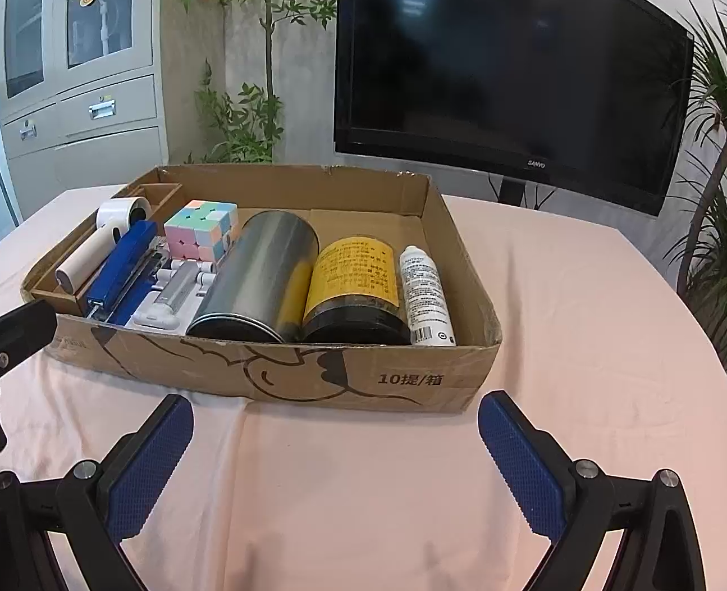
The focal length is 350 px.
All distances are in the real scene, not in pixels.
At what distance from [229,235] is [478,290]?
23.4 centimetres

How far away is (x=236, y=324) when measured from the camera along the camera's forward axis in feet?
0.72

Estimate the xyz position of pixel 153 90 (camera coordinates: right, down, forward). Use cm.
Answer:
(-51.2, -51.2, 63.3)

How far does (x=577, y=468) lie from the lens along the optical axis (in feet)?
0.22

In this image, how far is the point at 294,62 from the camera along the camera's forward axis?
3.027 ft

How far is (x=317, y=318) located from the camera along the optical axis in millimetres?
229

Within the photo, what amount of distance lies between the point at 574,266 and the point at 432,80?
0.55m

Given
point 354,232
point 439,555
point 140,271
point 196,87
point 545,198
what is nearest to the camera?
point 439,555

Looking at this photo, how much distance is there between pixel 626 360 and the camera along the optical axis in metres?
0.32

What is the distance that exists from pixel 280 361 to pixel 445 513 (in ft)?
0.51

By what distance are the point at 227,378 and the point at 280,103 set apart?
105.5 cm

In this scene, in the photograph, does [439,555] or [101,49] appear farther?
[101,49]

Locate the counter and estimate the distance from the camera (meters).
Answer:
(362,494), 0.209 meters

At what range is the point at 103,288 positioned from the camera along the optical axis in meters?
0.23

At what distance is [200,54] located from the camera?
0.75m

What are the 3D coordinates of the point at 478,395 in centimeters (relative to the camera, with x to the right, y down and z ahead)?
(10.0, 8.6, 28.1)

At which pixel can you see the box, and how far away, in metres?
[278,376], 0.230 metres

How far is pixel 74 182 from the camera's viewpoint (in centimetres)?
76.3

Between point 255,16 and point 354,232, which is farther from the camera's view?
point 255,16
